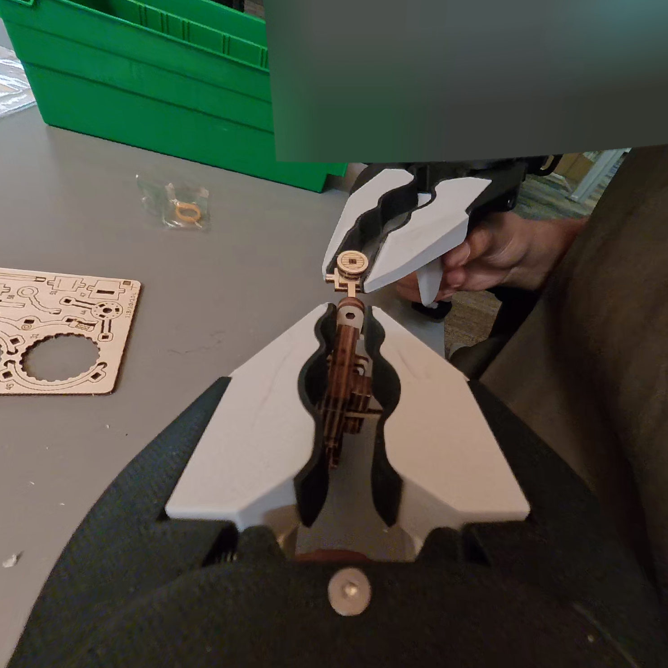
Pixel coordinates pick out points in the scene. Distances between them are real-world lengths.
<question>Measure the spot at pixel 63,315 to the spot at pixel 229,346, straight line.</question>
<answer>9.3 cm</answer>
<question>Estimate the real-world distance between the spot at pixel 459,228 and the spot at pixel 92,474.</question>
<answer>20.5 cm</answer>
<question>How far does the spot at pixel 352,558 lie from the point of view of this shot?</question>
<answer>17.0 cm</answer>
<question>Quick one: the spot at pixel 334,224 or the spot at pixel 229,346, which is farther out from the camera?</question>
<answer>the spot at pixel 334,224</answer>
